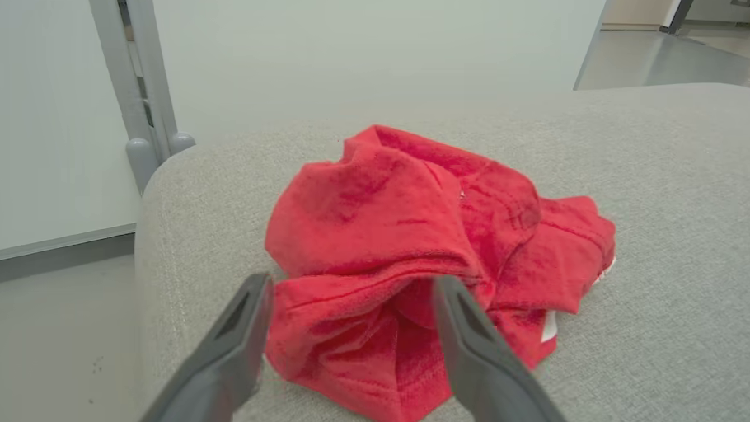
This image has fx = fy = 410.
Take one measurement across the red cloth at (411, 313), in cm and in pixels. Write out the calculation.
Physical size ≈ 13.6 cm
Edges: (371, 418), (474, 154)
Apparent size = √((474 − 371)² + (418 − 154)²) = 283 px
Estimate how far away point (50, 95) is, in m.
0.581
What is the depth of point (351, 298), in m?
0.157
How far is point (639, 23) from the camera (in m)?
3.040
